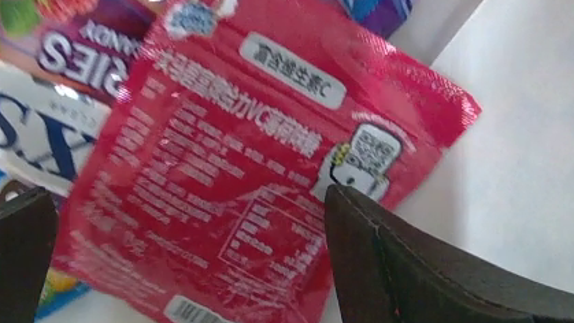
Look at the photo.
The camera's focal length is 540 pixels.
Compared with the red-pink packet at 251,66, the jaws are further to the left in the image.
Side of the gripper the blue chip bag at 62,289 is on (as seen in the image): left
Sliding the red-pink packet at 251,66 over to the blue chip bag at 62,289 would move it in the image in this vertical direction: down.
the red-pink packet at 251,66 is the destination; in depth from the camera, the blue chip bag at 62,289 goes closer
